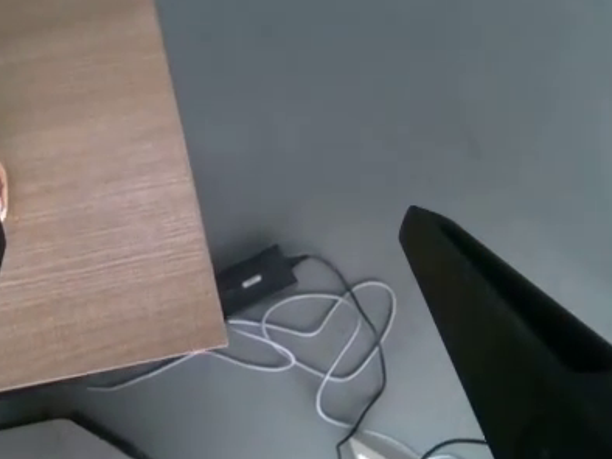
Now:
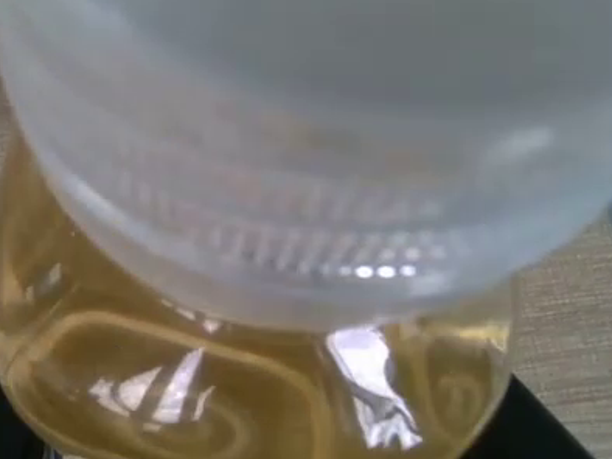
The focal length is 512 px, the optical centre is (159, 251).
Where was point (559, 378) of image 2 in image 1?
[138, 165]
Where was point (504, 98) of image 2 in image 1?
[117, 31]
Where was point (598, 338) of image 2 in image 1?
[159, 145]
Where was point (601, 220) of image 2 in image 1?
[166, 88]
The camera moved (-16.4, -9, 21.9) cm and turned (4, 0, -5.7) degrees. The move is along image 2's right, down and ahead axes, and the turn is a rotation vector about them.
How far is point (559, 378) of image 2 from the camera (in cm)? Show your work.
Same point in image 1: (138, 165)
Lens distortion: small
Corrected for the turn = (138, 165) rotated by (-4, 0, 5.7) degrees = (145, 200)
Shift in x = 145 - 559 = -414 px
Pixels from centre = 145 - 159 = -14 px
Depth = (focal length * move right - pixels from centre * move ahead) / shift = (512 * (-16.4) - (-14) * 21.9) / (-414) = (-8396.8 - (-306.6)) / (-414) = -8090.2 / (-414) = 19.5 cm
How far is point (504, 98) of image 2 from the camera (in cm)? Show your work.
Same point in image 1: (117, 31)
Lens distortion: small
Corrected for the turn = (117, 31) rotated by (-4, 0, 5.7) degrees = (138, 69)
Shift in x = 138 - 504 = -366 px
Pixels from centre = 138 - 159 = -21 px
Depth = (focal length * move right - pixels from centre * move ahead) / shift = (512 * (-16.4) - (-21) * 21.9) / (-366) = (-8396.8 - (-459.9)) / (-366) = -7936.9 / (-366) = 21.7 cm
